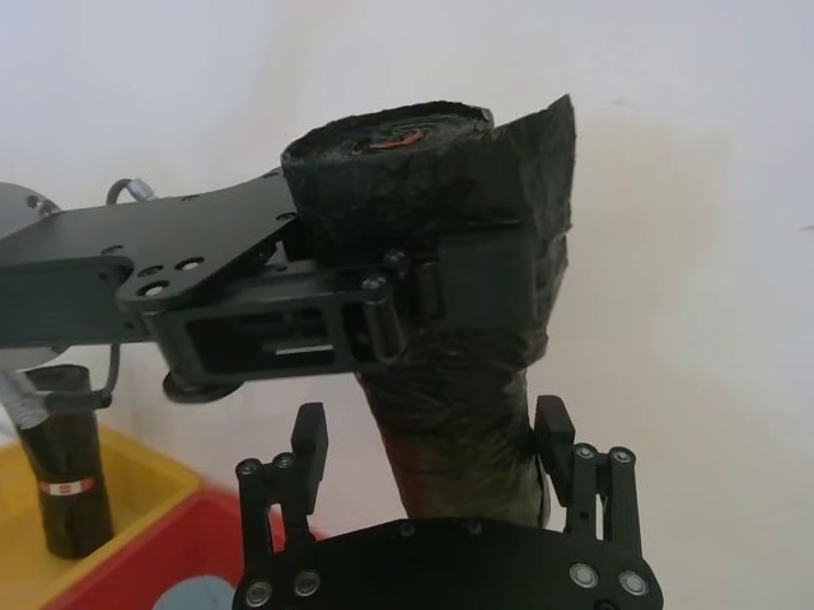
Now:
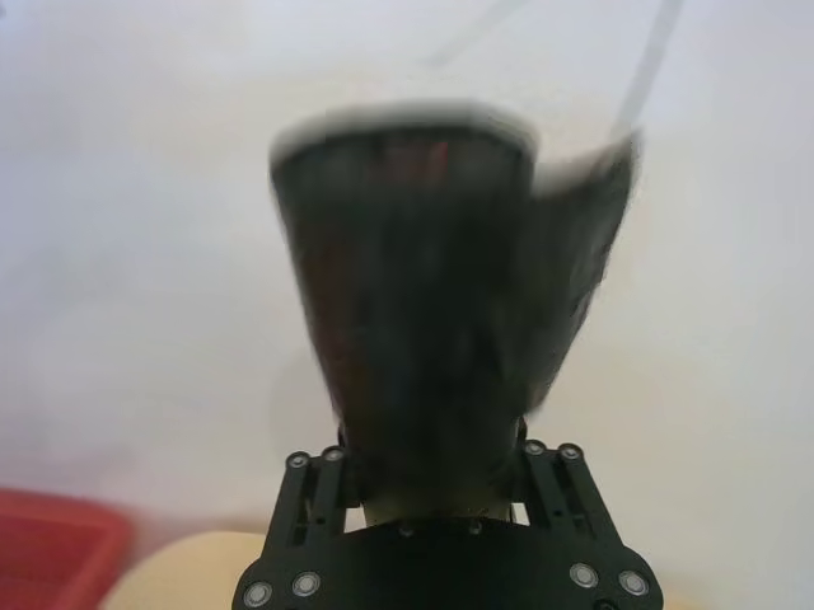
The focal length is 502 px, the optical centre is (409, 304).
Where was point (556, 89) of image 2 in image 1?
out of view
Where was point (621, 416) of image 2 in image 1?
out of view
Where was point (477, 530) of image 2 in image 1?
on the gripper
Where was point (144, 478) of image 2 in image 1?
hidden
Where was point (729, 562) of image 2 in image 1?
out of view
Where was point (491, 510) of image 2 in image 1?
on the gripper
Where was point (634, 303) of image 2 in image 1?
out of view
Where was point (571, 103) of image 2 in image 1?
out of view
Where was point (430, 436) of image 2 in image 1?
moved
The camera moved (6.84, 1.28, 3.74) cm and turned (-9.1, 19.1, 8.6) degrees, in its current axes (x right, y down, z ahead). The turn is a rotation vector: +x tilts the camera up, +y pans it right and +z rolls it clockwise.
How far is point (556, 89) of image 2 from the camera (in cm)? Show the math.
In image 1: out of view, so can't triangulate
Depth by eye ~ 19.0 cm
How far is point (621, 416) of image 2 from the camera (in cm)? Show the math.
In image 1: out of view, so can't triangulate
Depth by eye ~ 25.4 cm
